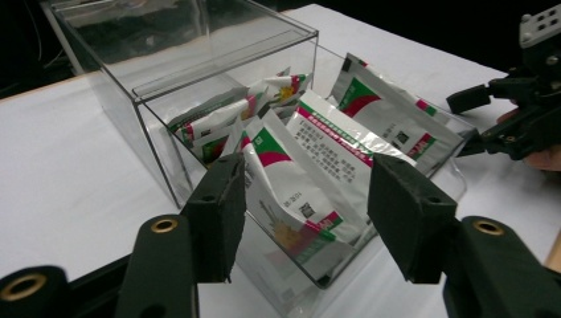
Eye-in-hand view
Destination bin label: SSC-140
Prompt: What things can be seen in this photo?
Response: There is a clear plastic box, several printed packets, black gripper fingers and a white surface.

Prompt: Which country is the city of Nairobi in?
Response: Kenya

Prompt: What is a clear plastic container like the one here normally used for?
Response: Storing or displaying small items

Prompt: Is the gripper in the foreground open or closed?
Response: The gripper is open, with a gap between its two black fingers.

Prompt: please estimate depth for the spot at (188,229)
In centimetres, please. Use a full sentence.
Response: The estimated depth of the spot at (188,229) from the camera is 6.7 centimetres.

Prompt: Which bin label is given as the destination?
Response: SSC-140

